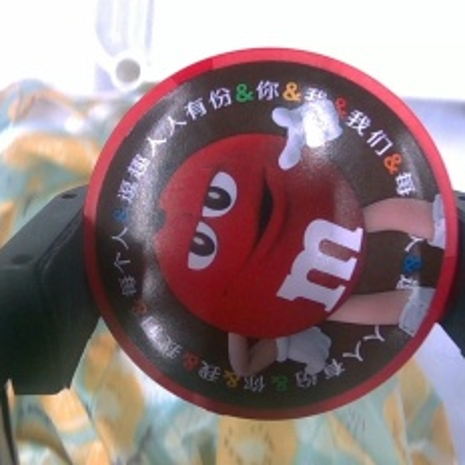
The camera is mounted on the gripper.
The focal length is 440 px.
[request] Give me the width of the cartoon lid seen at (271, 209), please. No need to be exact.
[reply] 7 cm
